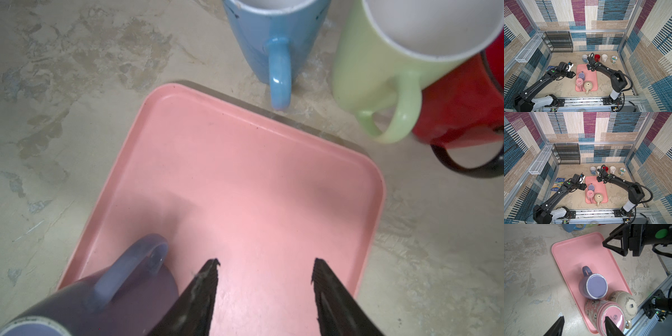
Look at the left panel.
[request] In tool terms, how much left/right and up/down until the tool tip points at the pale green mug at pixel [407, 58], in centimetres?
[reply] Depth aside, aligning with the pale green mug at pixel [407, 58] needs a move of 8.2 centimetres right and 9.0 centimetres up.
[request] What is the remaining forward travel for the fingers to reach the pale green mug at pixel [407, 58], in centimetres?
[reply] The remaining forward travel before the fingers are even with the pale green mug at pixel [407, 58] is 5.9 centimetres.
